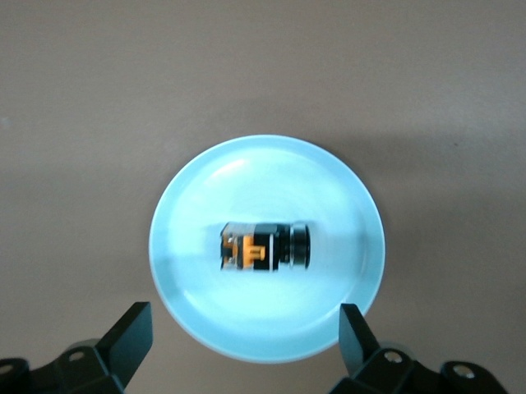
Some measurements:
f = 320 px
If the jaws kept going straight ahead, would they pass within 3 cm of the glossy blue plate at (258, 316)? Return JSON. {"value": false}
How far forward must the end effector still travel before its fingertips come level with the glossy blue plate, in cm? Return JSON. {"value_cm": 10.3}
